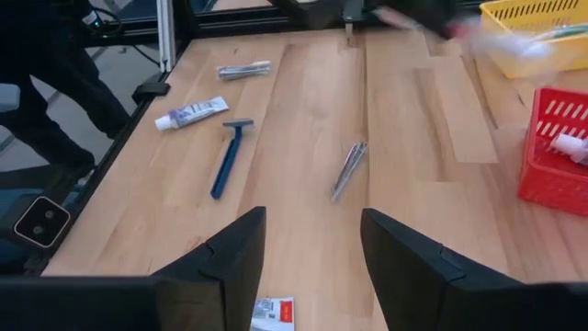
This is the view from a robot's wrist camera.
Question: Between the toothpaste tube located at x=191, y=113 and the spot at x=466, y=251, which is nearer the lens?
Answer: The spot at x=466, y=251

Question: Does the spot at x=28, y=250 or the packet located at x=273, y=313 sit farther from the camera?
Answer: The spot at x=28, y=250

Question: Estimate how far the packet located at x=273, y=313 lies from the spot at x=431, y=252 in the physical scene.
Answer: Around 206 millimeters

Question: Give the 3D distance separating the spot at x=28, y=250 and the toothpaste tube located at x=191, y=113.
Answer: Around 235 millimeters

Question: Please verify whether the lens is less than 500 millimeters from the spot at x=288, y=246.
Answer: Yes

Question: In terms of distance from the camera, does the spot at x=439, y=228 exceed the spot at x=431, y=252?
Answer: Yes

Question: in the picture how much farther away the spot at x=90, y=251 is than the spot at x=434, y=270
Answer: Around 252 millimeters

